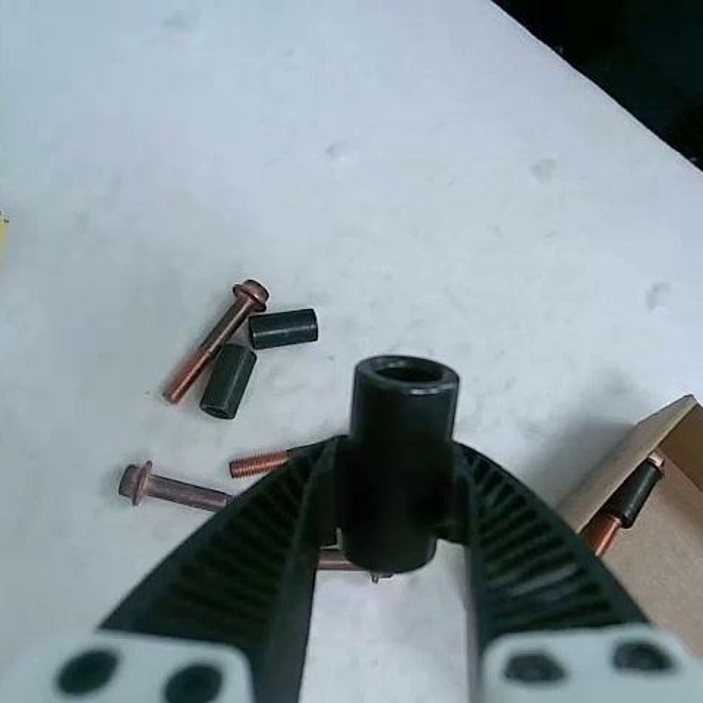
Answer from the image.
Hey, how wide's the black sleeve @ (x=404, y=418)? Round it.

around 2 centimetres

